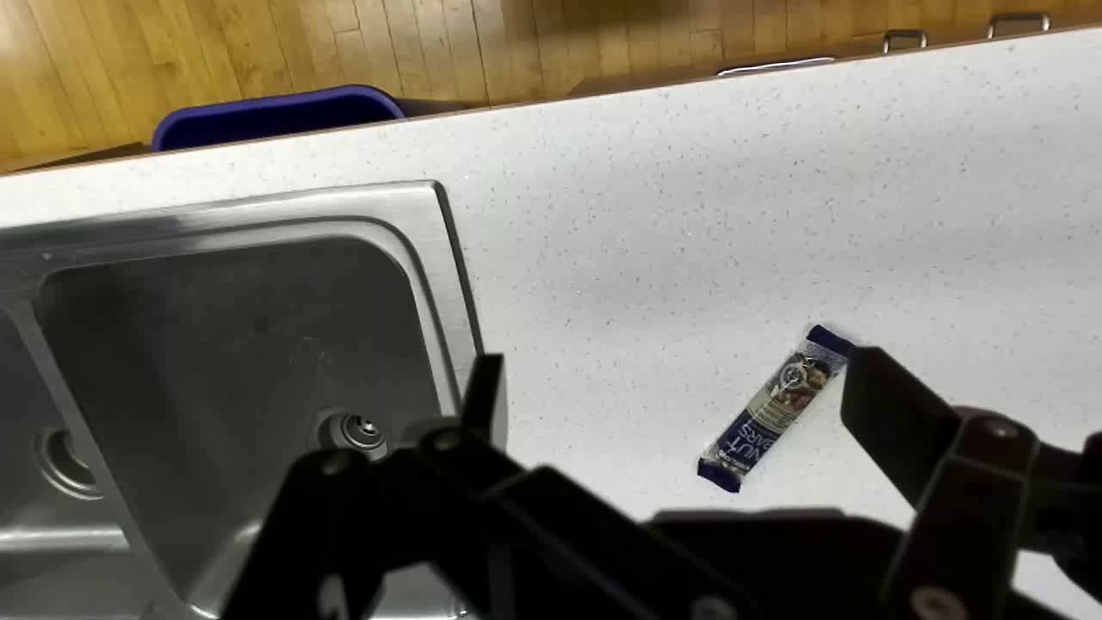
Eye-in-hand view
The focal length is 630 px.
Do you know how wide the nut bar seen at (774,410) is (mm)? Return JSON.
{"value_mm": 36}
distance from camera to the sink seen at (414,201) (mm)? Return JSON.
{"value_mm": 471}
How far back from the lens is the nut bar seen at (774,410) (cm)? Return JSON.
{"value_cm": 48.9}
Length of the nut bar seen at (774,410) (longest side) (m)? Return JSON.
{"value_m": 0.158}
